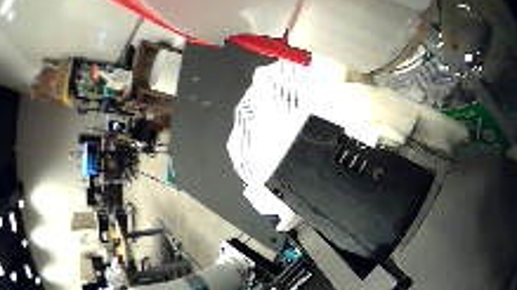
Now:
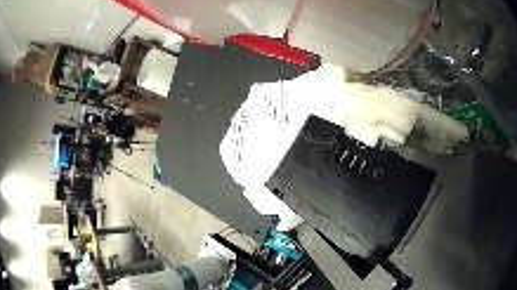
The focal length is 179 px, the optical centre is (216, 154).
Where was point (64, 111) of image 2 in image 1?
[87, 122]
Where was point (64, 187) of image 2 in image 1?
[95, 193]
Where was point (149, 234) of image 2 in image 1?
[177, 236]
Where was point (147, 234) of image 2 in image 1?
[175, 236]
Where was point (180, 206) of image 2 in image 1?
[205, 206]
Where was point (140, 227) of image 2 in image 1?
[168, 229]
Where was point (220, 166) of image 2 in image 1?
[226, 166]
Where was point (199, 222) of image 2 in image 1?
[225, 222]
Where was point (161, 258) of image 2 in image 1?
[189, 258]
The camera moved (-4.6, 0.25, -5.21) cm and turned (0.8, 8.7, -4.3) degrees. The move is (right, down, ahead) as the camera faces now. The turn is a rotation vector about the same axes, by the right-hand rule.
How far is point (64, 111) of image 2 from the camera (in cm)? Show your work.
In image 1: (87, 122)
Lens distortion: too large to triangulate
Depth ≈ 404.5 cm
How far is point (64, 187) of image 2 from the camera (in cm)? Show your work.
In image 1: (95, 193)
Lens distortion: too large to triangulate
Depth ≈ 424.8 cm
